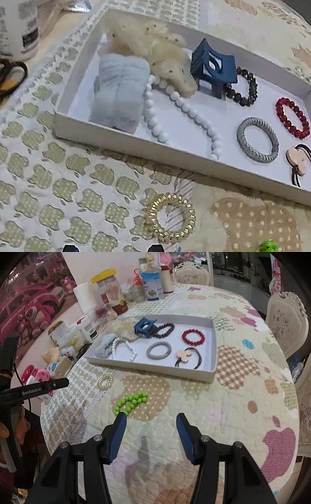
the white tray at 199,159 observed depth: 21 centimetres.
distance from camera to the point at 34,3: 24 centimetres.
the point at 217,127 distance from viewpoint: 28 centimetres.
more distant of the point at 173,121 / the point at 65,153: The point at 173,121.
the white tray at 199,159 ↔ the point at 115,148 distance: 7 centimetres.
3D dist the point at 217,127 to the point at 145,197: 12 centimetres.
the point at 115,148 camera range: 22 centimetres.
